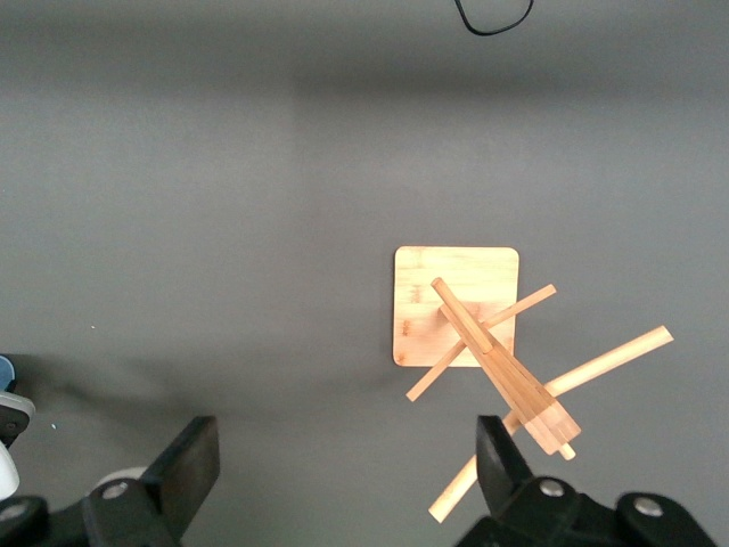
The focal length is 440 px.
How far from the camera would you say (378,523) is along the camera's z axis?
2.090ft

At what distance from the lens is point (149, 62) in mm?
557

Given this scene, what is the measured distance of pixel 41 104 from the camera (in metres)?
0.562

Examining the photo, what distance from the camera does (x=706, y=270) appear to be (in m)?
0.596

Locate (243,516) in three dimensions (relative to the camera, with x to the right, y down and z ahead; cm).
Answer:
(-18.1, 35.0, 63.3)

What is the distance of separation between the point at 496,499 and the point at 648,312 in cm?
59.2

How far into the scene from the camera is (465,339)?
0.413 metres

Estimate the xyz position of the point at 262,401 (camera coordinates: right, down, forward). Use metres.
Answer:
(-0.147, 0.176, 0.613)

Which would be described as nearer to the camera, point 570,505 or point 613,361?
point 570,505

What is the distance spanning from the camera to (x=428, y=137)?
572 millimetres

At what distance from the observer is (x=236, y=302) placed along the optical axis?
59.5 centimetres

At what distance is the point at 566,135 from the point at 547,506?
57.3cm

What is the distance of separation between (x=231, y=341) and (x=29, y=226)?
1.010ft

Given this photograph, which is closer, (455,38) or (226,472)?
(455,38)

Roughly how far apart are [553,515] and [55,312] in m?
0.684

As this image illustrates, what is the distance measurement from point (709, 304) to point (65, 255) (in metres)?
0.879

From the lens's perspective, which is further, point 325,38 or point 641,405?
point 641,405

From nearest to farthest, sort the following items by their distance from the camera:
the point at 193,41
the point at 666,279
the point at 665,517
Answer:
the point at 665,517, the point at 193,41, the point at 666,279

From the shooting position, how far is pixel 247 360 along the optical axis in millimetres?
605

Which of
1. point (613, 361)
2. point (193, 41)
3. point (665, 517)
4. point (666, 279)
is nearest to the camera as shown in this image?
point (665, 517)

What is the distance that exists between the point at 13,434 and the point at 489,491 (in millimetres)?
529

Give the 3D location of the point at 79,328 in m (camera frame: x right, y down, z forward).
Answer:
(-0.395, 0.073, 0.598)

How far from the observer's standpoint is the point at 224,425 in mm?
616
